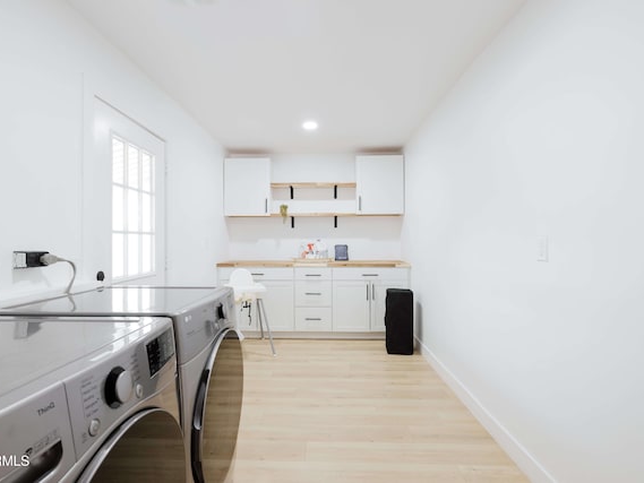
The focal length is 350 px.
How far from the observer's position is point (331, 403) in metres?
2.48

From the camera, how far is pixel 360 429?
7.06 feet

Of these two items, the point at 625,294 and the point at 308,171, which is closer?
the point at 625,294

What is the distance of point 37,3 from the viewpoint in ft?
5.03

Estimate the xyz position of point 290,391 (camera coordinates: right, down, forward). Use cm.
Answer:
(-24, 113, 265)

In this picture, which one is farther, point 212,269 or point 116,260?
point 212,269

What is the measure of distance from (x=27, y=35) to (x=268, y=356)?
115 inches

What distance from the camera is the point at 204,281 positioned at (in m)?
3.62

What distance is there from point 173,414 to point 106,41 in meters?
2.16

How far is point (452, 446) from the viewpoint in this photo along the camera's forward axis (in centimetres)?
200

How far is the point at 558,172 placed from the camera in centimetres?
157

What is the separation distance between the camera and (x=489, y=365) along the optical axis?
2.16m

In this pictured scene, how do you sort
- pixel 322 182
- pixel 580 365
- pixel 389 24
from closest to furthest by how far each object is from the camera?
pixel 580 365 → pixel 389 24 → pixel 322 182

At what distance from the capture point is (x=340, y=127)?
364 cm

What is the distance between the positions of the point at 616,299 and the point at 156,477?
60.0 inches

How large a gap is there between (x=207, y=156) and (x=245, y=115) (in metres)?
0.75

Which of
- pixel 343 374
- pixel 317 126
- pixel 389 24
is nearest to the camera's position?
pixel 389 24

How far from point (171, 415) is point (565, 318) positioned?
155 cm

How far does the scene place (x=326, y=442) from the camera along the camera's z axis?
201 cm

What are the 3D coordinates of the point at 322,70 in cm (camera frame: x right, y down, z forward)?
(0, -118, 245)

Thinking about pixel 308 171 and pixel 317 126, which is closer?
pixel 317 126

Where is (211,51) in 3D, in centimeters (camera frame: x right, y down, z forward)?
(-69, -118, 218)

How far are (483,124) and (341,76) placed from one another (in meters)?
1.03
